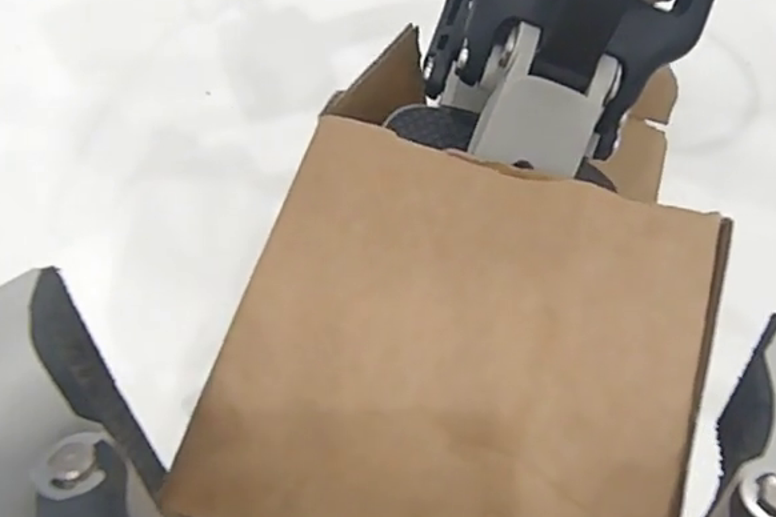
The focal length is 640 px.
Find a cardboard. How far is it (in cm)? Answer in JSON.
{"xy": [448, 403], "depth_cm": 10.6}
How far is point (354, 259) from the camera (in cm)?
11.4
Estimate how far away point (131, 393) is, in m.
0.180
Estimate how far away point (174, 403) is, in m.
0.181
